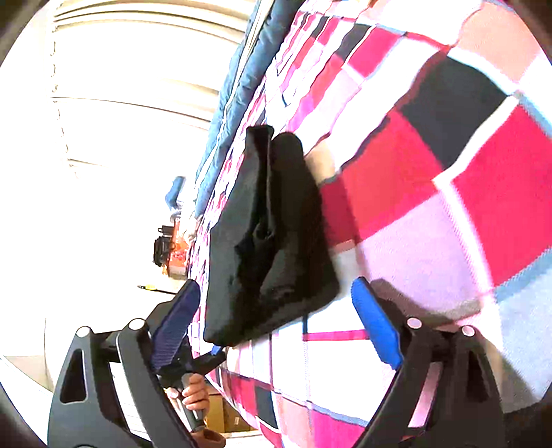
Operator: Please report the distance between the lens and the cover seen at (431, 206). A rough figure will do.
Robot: 3in
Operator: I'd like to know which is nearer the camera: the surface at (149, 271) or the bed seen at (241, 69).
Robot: the bed seen at (241, 69)
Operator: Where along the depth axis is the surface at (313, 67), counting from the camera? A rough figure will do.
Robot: 11in
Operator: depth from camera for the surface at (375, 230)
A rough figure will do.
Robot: 5in
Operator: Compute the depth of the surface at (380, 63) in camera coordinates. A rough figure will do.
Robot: 5in
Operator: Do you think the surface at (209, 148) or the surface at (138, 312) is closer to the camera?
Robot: the surface at (209, 148)
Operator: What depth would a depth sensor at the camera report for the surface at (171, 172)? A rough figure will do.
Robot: 82in
